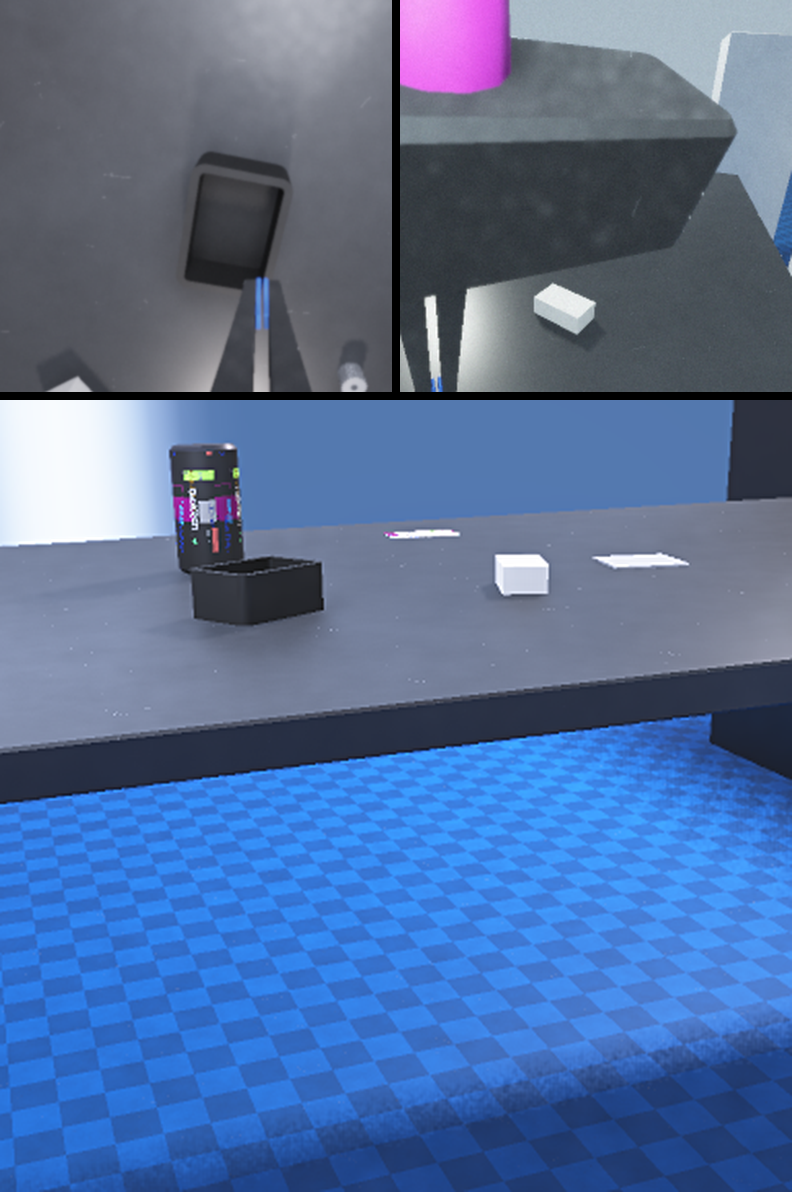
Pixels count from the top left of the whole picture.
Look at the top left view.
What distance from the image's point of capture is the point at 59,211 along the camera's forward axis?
32.1cm

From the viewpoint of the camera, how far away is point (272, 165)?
280 mm

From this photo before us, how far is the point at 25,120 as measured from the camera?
302 millimetres

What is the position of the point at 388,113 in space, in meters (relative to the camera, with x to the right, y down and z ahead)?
(0.135, -0.058, 0.262)

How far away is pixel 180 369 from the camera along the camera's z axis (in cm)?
35.5

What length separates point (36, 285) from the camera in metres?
0.34

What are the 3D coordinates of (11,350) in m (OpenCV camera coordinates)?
(-0.157, 0.135, 0.371)

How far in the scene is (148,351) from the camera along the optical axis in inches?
13.90

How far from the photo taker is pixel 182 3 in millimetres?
263

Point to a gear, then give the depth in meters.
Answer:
(351,379), 0.313 meters

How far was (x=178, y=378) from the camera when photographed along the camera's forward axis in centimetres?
35.8
